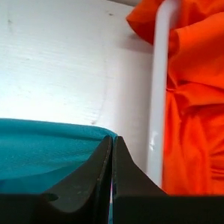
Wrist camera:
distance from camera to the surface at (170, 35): 29.7 cm.
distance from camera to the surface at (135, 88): 38.8 cm.
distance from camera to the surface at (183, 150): 33.3 cm.
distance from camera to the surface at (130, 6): 41.5 cm.
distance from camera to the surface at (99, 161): 11.0 cm.
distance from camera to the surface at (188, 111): 34.7 cm.
